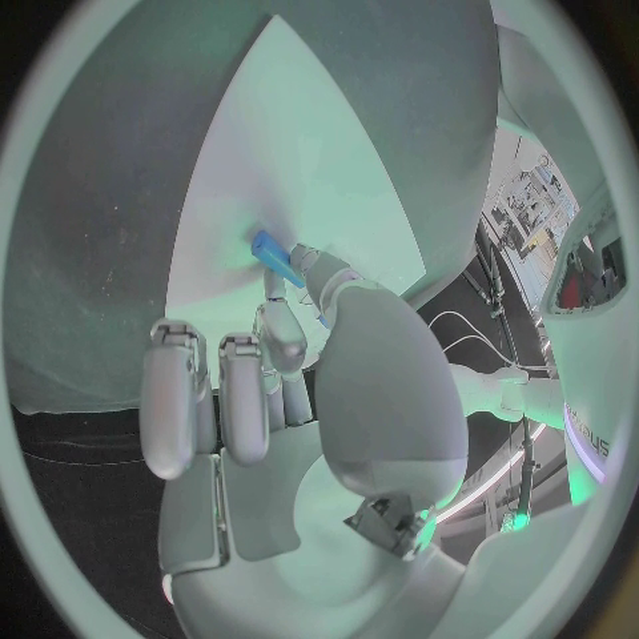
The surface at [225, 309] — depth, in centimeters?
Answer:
~15.1 cm
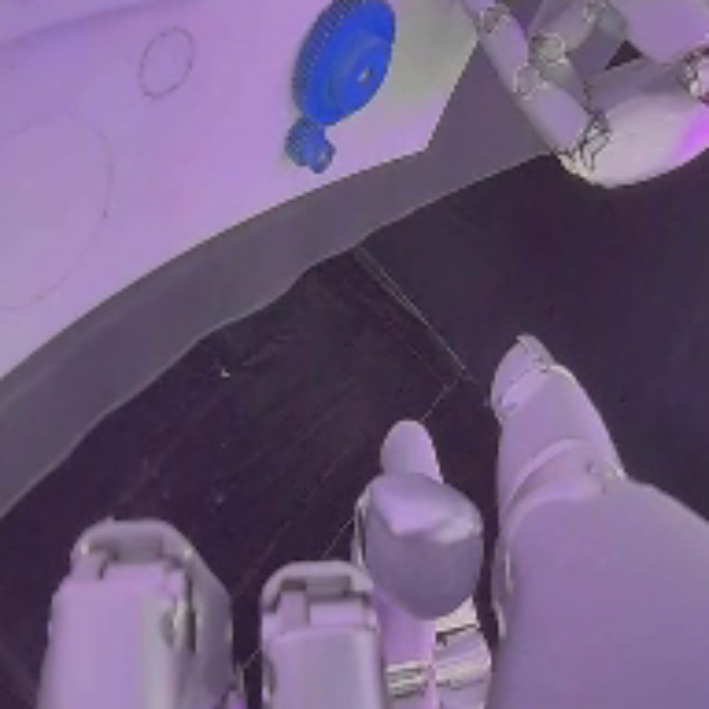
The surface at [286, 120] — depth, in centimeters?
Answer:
~27.0 cm
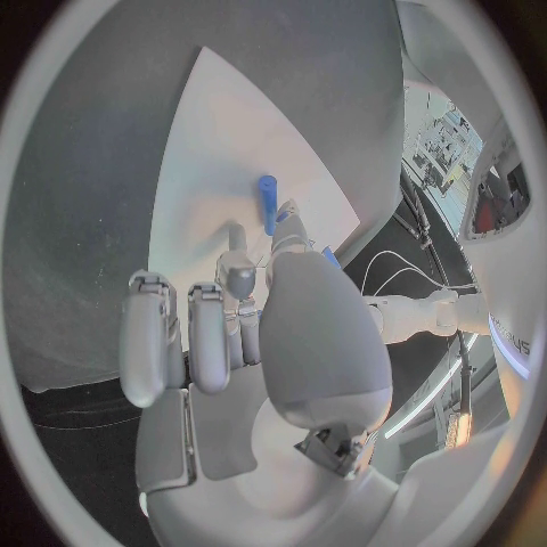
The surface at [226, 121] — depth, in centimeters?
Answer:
~7.2 cm
